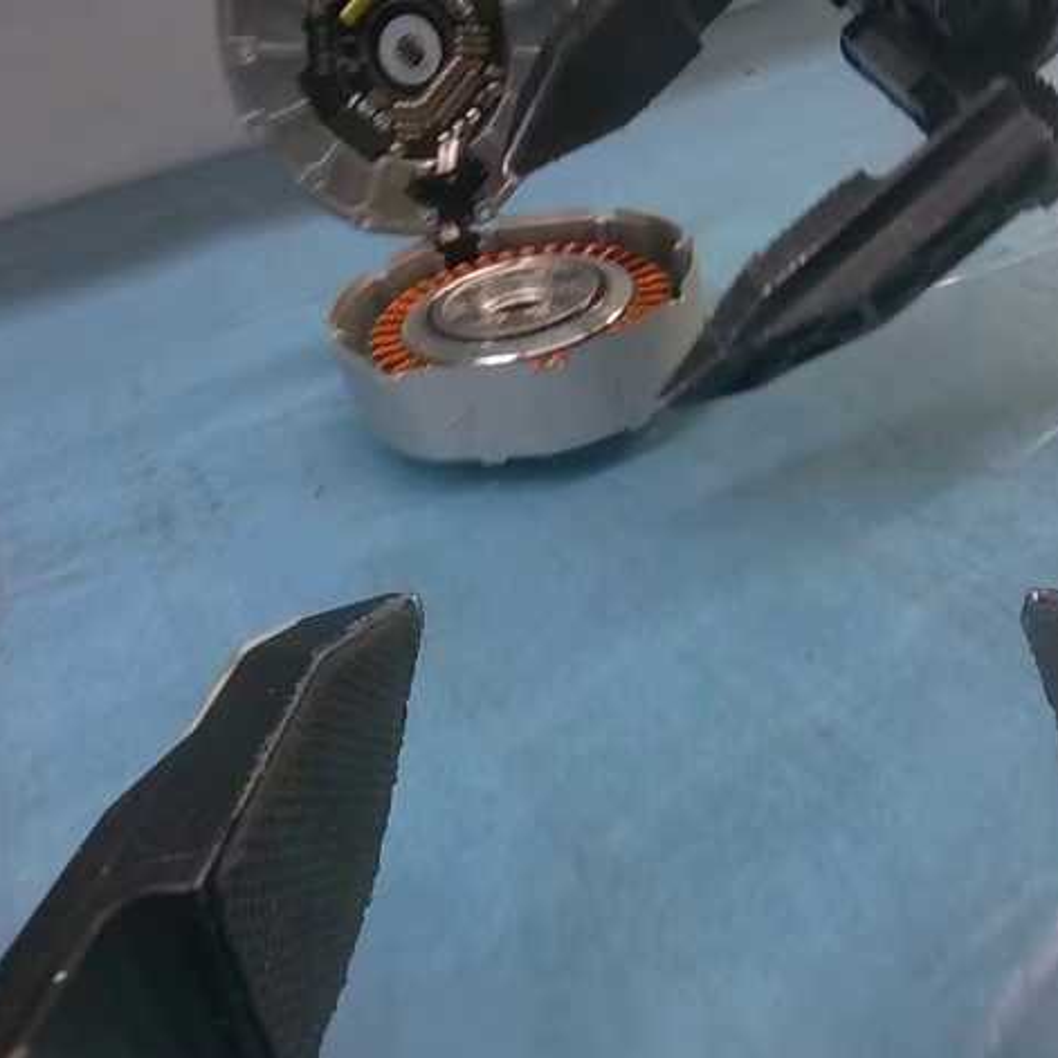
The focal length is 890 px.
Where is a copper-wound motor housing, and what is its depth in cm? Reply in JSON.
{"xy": [531, 349], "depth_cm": 20.3}
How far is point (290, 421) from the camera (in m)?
0.274
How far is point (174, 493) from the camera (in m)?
0.251
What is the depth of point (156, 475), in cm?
26.0
